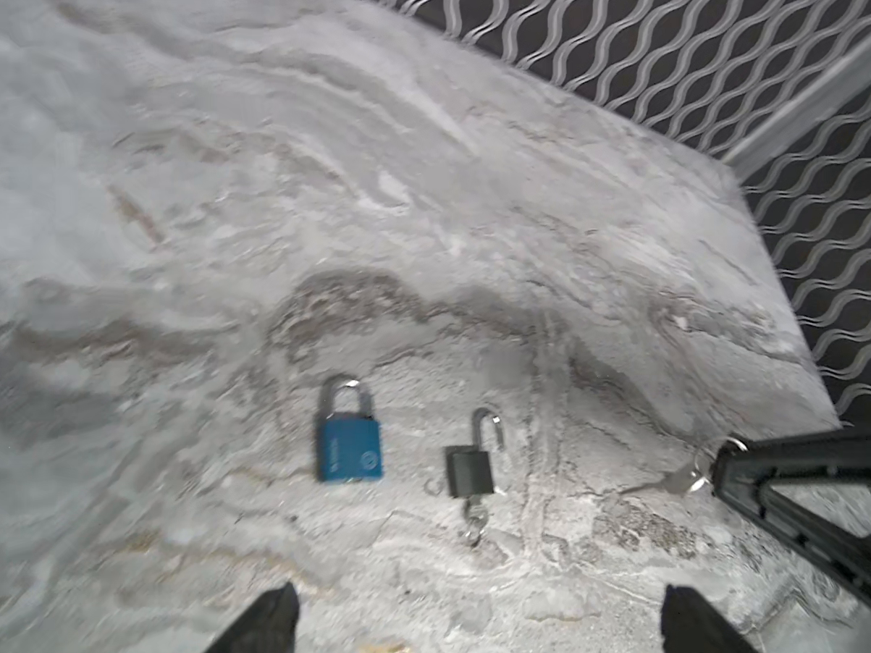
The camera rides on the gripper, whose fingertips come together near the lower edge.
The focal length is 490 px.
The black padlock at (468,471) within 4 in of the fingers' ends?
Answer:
No
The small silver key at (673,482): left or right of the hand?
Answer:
Right
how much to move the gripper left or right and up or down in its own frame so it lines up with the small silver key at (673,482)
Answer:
Right: 7.1 in, down: 8.8 in
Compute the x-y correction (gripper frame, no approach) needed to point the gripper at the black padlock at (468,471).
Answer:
Left: 0.3 in, down: 5.3 in
